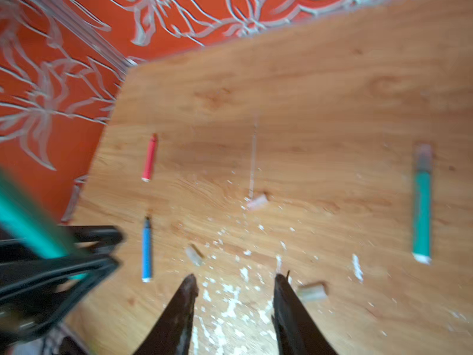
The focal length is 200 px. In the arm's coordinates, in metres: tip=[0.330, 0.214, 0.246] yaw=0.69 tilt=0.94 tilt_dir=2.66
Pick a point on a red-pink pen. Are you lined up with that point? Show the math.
Red-pink pen: pixel (147, 175)
Going straight down, the gripper lands at: (308, 265)
Gap right in the picture ≈ -0.346 m
Gap up in the picture ≈ 0.183 m
Picture right, in the arm's axes = (cos(yaw), sin(yaw)) = (cos(0.69), sin(0.69)) = (0.771, 0.637)
Picture up, in the arm's axes = (-sin(yaw), cos(yaw)) = (-0.637, 0.771)
Move = gap right × picture right + gap up × picture up = -0.346 × (0.771, 0.637) + 0.183 × (-0.637, 0.771) = (-0.383, -0.079) m
Target = tip + move = (0.330, 0.214) + (-0.383, -0.079) = (-0.053, 0.135) m
Distance to move = √((-0.383)² + (-0.079)²) = 0.391 m
Lined up (within 0.02 m)? 0.391 ≥ 0.02, so no
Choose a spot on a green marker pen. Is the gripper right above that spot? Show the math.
Green marker pen: pixel (422, 154)
Going straight down, the gripper lands at: (308, 265)
Gap right in the picture ≈ 0.159 m
Gap up in the picture ≈ 0.124 m
Picture right, in the arm's axes = (cos(yaw), sin(yaw)) = (cos(0.69), sin(0.69)) = (0.771, 0.637)
Picture up, in the arm's axes = (-sin(yaw), cos(yaw)) = (-0.637, 0.771)
Move = gap right × picture right + gap up × picture up = 0.159 × (0.771, 0.637) + 0.124 × (-0.637, 0.771) = (0.044, 0.197) m
Target = tip + move = (0.330, 0.214) + (0.044, 0.197) = (0.374, 0.411) m
Distance to move = √(0.044² + 0.197²) = 0.202 m
Lined up (within 0.02 m)? 0.202 ≥ 0.02, so no
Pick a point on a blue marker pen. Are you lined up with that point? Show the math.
Blue marker pen: pixel (147, 242)
Going straight down, the gripper lands at: (308, 265)
Gap right in the picture ≈ -0.318 m
Gap up in the picture ≈ 0.039 m
Picture right, in the arm's axes = (cos(yaw), sin(yaw)) = (cos(0.69), sin(0.69)) = (0.771, 0.637)
Picture up, in the arm's axes = (-sin(yaw), cos(yaw)) = (-0.637, 0.771)
Move = gap right × picture right + gap up × picture up = -0.318 × (0.771, 0.637) + 0.039 × (-0.637, 0.771) = (-0.270, -0.172) m
Target = tip + move = (0.330, 0.214) + (-0.270, -0.172) = (0.060, 0.042) m
Distance to move = √((-0.270)² + (-0.172)²) = 0.320 m
Lined up (within 0.02 m)? 0.320 ≥ 0.02, so no
